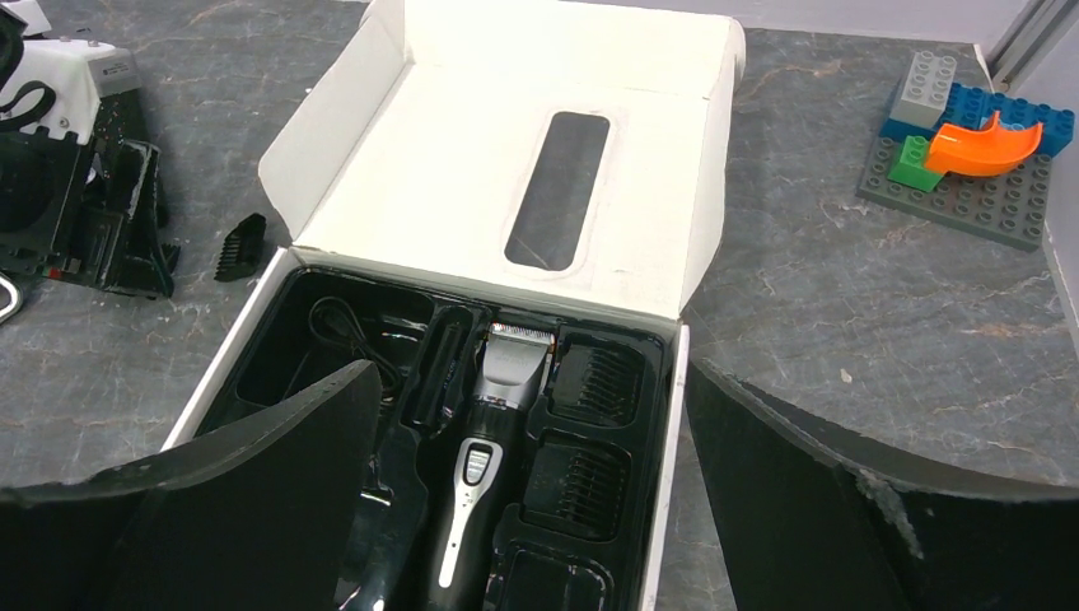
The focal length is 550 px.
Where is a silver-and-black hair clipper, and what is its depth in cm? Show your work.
Position in the image: (518, 353)
Edges: (456, 462), (509, 477)
Span in the image = √((509 - 456)² + (477 - 462)²) = 55 px
Real span ≈ 3.1 cm
Distance = focal length · real span / span in the image = 550 · 3.1 / 55 = 31.0 cm
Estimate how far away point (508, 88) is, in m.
0.442
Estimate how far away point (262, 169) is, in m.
0.336
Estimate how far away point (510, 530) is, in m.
0.283
